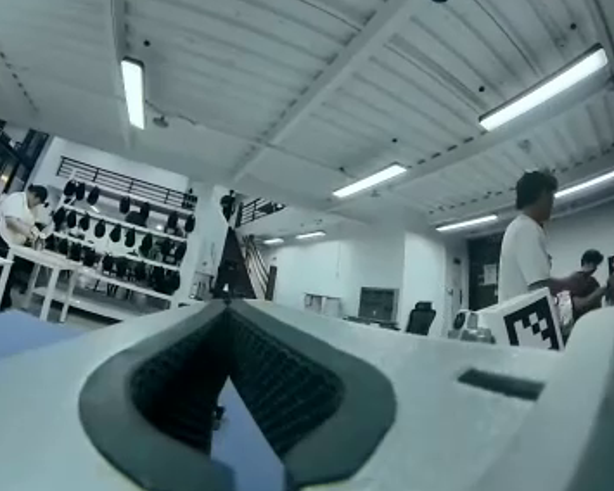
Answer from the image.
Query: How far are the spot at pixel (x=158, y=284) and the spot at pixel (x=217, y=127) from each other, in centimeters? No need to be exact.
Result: I'd say 238 centimeters.
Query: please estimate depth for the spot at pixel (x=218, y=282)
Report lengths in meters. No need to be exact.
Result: Maybe 5.67 meters.
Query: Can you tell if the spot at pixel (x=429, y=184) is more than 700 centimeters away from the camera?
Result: No
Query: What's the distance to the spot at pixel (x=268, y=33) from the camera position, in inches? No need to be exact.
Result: Somewhere near 66 inches.
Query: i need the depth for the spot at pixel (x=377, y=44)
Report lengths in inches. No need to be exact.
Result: Its depth is about 65 inches.
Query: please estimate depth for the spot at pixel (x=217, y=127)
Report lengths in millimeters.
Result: Maybe 3082 millimeters.
